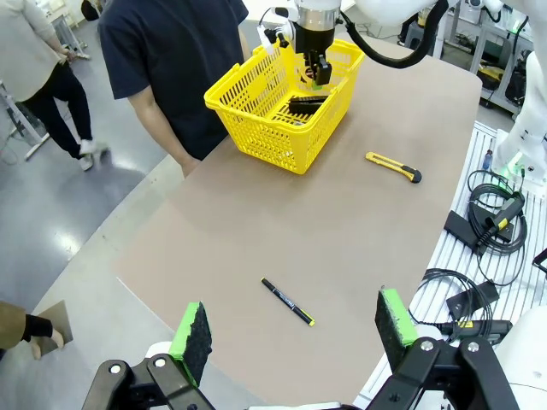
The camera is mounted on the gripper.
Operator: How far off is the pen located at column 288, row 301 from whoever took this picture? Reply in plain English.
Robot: Around 22.3 inches.
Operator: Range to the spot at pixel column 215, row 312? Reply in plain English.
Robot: Close to 22.7 inches.
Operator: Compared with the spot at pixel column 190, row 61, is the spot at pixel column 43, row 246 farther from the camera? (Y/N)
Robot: Y
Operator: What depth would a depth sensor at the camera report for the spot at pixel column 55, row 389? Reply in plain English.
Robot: 49.1 inches from the camera.
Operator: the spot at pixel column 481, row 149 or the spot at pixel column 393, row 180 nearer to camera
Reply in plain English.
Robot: Looks like the spot at pixel column 393, row 180.
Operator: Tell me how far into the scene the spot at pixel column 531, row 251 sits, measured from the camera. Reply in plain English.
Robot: The camera is 26.4 inches from the spot at pixel column 531, row 251.
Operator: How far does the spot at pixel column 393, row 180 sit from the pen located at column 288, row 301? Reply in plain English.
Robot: approx 14.6 inches
